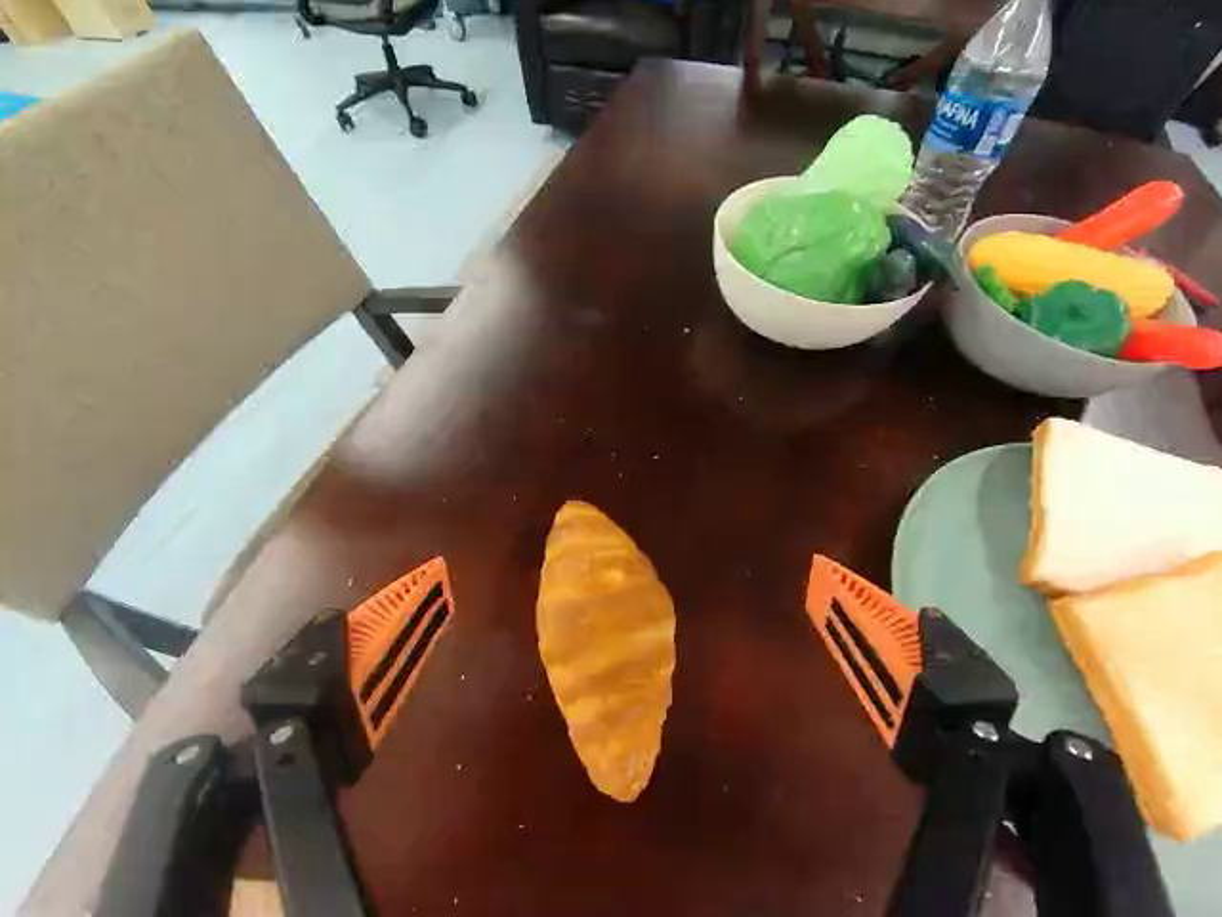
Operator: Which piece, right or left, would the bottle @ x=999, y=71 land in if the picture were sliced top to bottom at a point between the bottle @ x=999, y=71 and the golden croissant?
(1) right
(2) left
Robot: (1) right
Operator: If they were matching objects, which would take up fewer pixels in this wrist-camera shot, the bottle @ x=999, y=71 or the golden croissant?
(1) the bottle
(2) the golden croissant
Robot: (1) the bottle
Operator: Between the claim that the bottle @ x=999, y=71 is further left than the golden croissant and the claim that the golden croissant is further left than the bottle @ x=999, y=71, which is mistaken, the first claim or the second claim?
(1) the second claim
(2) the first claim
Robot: (2) the first claim
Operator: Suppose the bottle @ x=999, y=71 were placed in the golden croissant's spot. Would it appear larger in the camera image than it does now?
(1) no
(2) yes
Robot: (2) yes
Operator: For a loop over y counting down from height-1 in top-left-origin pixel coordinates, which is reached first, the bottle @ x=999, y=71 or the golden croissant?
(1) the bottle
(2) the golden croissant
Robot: (2) the golden croissant
